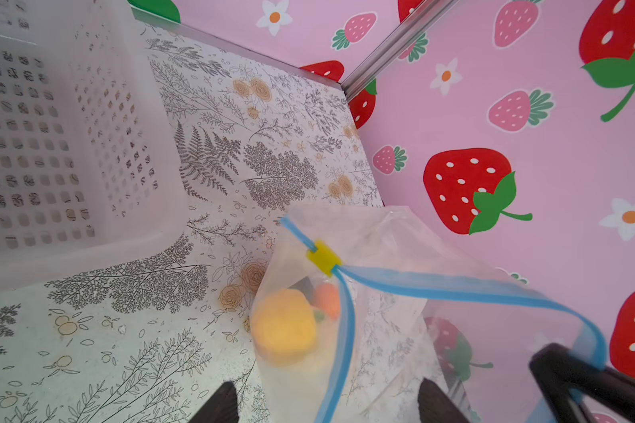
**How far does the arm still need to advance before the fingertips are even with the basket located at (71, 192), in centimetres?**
18.0 centimetres.

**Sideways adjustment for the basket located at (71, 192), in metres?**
Left by 0.234 metres.

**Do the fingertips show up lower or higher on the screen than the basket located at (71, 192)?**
Lower.

